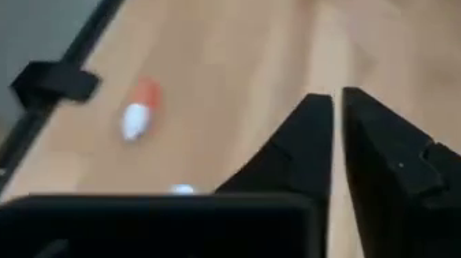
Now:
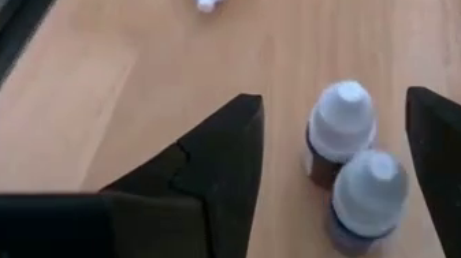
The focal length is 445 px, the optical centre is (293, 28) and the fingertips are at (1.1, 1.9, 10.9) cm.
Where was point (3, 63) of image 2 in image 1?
[10, 168]
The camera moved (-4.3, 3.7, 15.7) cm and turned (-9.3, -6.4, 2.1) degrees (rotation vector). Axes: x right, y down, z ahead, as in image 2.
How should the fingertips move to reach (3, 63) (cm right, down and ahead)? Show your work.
Match in image 1: (10, 168)
Lens distortion: small
Corrected for the turn = (10, 168) rotated by (9.3, 6.4, -2.1) degrees = (88, 94)
Parallax in x = 88 - 3 = 85 px
Pixels from centre = 88 - 293 = -205 px
Depth = (focal length * move right - pixels from centre * move ahead) / parallax = (445 * (-4.3) - (-205) * 15.7) / 85 = (-1913.5 - (-3218.5)) / 85 = 1305 / 85 = 15.4 cm
Right of the camera = (x - centre x) * depth / focal length = (3 - 293) * 15.4 / 445 = -10.0 cm
Down from the camera = (y - centre y) * depth / focal length = (63 - 28) * 15.4 / 445 = 1.2 cm
Offset = (right, down, depth) - fingertips = (-10.0, 1.2, 15.4) - (1.1, 1.9, 10.9) = (-11.1, -0.7, 4.5) cm
Between the fingers? no
